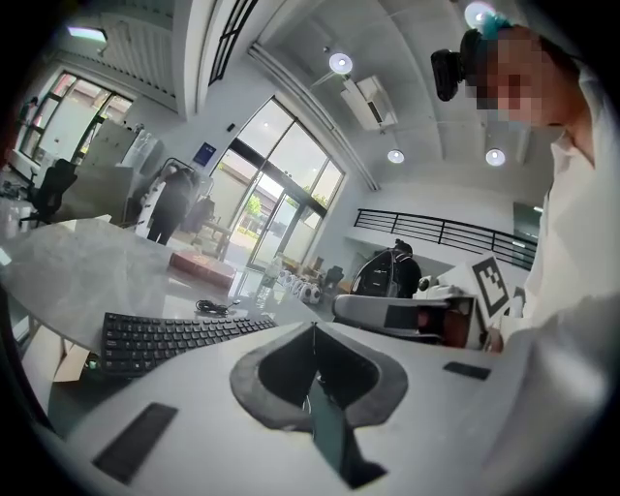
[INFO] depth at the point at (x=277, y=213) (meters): 3.80
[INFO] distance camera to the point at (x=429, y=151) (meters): 3.25
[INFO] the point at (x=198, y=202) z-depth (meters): 2.30
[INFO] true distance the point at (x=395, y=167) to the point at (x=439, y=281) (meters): 5.99
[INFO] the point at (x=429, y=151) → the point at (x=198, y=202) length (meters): 6.19
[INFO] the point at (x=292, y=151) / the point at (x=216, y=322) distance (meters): 4.36
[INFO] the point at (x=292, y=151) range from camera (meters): 3.58
